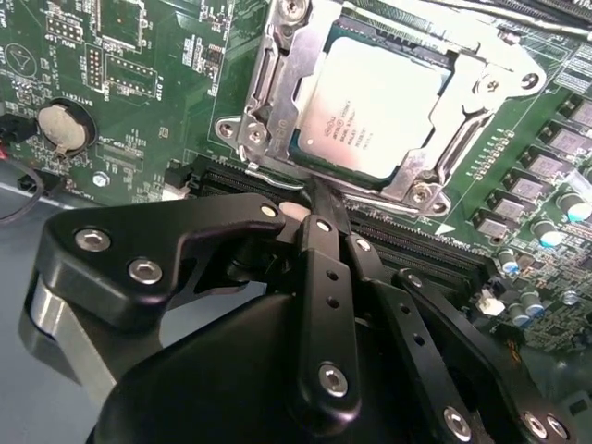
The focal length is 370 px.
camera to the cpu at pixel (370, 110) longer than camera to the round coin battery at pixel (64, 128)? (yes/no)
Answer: No
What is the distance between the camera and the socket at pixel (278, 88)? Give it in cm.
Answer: 13.0 centimetres
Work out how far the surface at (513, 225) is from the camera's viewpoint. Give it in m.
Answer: 0.157 metres
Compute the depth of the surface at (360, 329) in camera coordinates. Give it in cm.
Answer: 9.2 centimetres
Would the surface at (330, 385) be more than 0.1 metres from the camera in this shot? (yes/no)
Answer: No
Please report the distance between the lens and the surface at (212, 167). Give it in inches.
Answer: 6.1 inches
